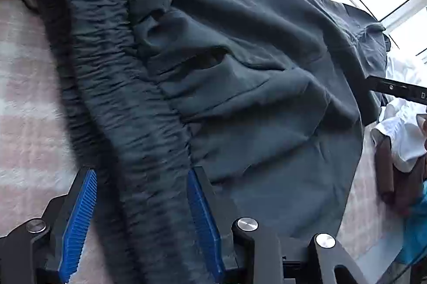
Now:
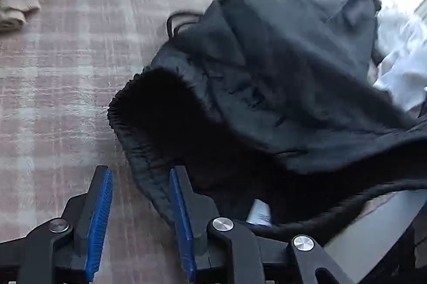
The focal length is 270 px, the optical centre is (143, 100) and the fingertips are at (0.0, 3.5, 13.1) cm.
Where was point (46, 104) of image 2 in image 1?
[21, 97]
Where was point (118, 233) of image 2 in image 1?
[90, 278]
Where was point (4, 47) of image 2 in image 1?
out of view
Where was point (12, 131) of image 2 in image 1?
out of view
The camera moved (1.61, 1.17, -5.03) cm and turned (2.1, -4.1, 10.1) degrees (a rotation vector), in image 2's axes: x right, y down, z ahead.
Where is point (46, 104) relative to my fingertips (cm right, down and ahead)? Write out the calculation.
In image 1: (21, 97)
Lens distortion: noticeable, but triangulation still works here
Corrected for the turn = (21, 97) rotated by (-2.1, 4.1, -10.1) degrees = (45, 126)
Disparity in y = 126 - 104 = 22 px
Pixels from centre = 126 - 100 = 26 px
Depth = (focal length · move down - pixels from centre · move ahead) / disparity = (270 · 1.17 - 26 · (-5.03)) / 22 = (315.9 - (-130.78)) / 22 = 446.68 / 22 = 20.3 cm
Right of the camera ≈ -7.7 cm
Down from the camera ≈ 0.3 cm
Offset = (right, down, depth) - fingertips = (-7.7, 0.3, 20.3) - (0.0, 3.5, 13.1) = (-7.7, -3.2, 7.2) cm
Between the fingers? no
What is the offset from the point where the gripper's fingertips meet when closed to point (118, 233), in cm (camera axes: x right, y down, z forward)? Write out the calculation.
In image 1: (90, 278)
Lens distortion: too large to triangulate
Depth ≈ 17.3 cm
Right of the camera ≈ -1.8 cm
Down from the camera ≈ 9.4 cm
Offset = (right, down, depth) - fingertips = (-1.8, 9.4, 17.3) - (0.0, 3.5, 13.1) = (-1.8, 5.9, 4.2) cm
Between the fingers? no
